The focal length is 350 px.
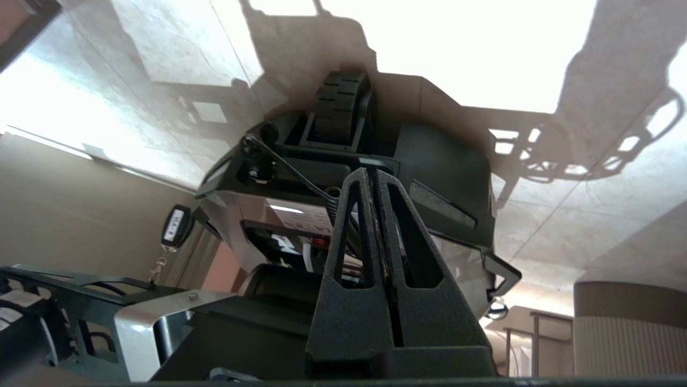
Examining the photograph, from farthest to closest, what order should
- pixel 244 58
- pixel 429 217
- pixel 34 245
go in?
pixel 34 245, pixel 244 58, pixel 429 217

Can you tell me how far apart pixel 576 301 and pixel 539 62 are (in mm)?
917

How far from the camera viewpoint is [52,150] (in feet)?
3.68

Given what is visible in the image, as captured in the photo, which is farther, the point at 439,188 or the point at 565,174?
the point at 565,174

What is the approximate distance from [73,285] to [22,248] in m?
0.82

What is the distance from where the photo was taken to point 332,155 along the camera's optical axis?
43.8cm

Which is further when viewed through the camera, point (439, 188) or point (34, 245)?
point (34, 245)

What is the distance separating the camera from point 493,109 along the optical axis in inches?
21.24

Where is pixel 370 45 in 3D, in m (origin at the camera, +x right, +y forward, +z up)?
(0.036, 0.496, 0.213)

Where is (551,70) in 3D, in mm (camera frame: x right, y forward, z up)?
(273, 454, 164)

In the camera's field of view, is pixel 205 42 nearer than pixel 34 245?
Yes

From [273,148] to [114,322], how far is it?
0.28m

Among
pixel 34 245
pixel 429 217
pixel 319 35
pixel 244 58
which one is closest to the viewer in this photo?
pixel 429 217

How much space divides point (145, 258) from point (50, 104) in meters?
0.49

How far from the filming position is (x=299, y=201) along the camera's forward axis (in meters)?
0.41

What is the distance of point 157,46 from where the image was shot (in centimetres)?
60.7

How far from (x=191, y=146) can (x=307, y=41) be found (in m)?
0.54

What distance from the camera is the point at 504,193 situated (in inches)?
29.04

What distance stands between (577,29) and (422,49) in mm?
183

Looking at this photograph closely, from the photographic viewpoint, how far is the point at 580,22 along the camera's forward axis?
39.3 centimetres

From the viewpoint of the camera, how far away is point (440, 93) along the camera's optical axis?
1.765 feet

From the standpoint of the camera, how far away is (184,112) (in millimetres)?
770

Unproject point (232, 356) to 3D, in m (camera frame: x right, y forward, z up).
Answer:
(-0.111, 0.341, -0.160)
